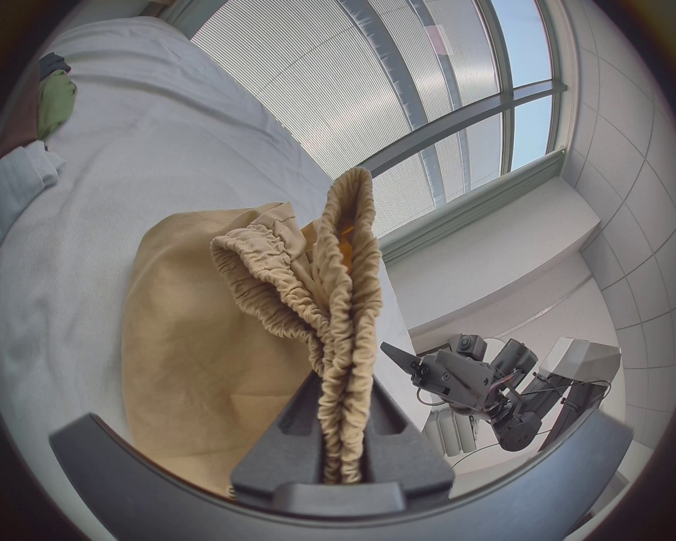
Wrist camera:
Query: Which is nearest the camera out of pixel <313, 128> and pixel <371, 156>?
Result: pixel <313, 128>
Query: How far back from the lens is pixel <424, 253>? Report lengths in mm. A rough figure will do.
Result: 1919 millimeters
Query: Distance to pixel <398, 337> exceeds distance to pixel <202, 126> by how much? Report lengths in mm. A rough figure will do.
Result: 486 millimeters
Query: Kindly provide the distance between pixel <202, 126> and pixel <398, 337>. Report lengths in mm. A rough figure will do.
Result: 940 millimeters
Query: If I'm looking through this camera, how far away is pixel <469, 243>? Report lengths in mm. A rough figure will do.
Result: 1693 millimeters
